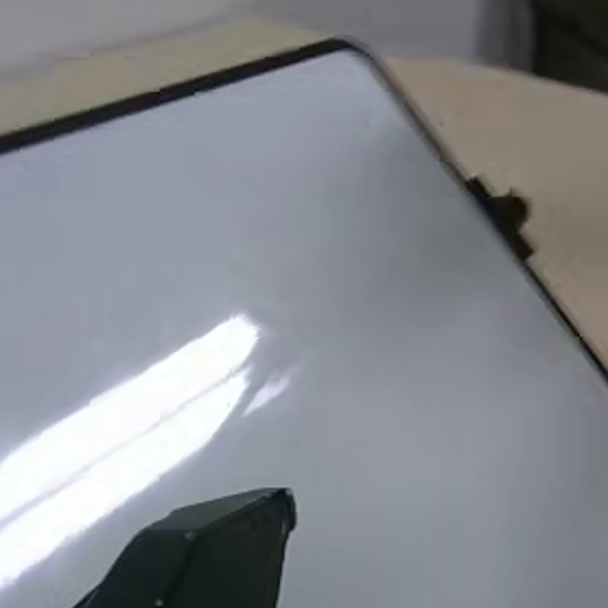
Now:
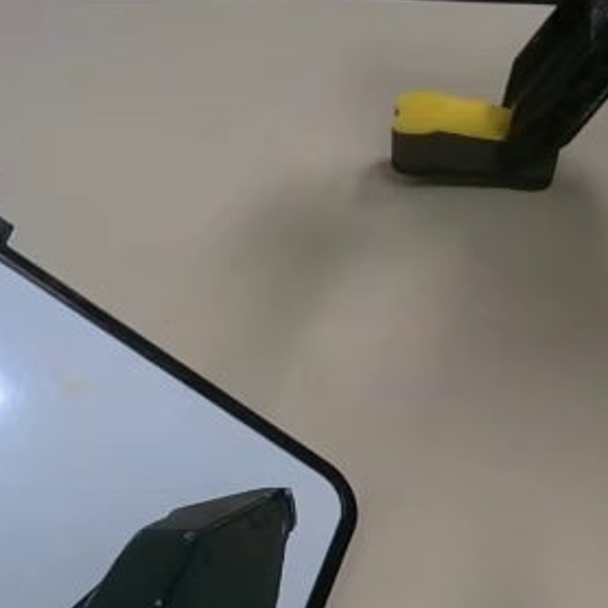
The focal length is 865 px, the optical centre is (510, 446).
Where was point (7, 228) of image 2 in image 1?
[529, 251]
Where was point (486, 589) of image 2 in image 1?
out of view
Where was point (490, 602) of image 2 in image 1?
out of view
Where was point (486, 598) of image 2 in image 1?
out of view
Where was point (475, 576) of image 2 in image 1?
out of view
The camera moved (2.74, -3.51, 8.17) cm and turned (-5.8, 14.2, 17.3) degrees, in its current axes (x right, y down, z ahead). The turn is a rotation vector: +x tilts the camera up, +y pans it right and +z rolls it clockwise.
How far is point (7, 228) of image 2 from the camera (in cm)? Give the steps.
In image 1: (529, 251)
Lens distortion: too large to triangulate
Depth by eye: about 19.5 cm
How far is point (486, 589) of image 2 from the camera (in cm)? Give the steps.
In image 1: out of view, so can't triangulate
Depth by eye: about 23.5 cm
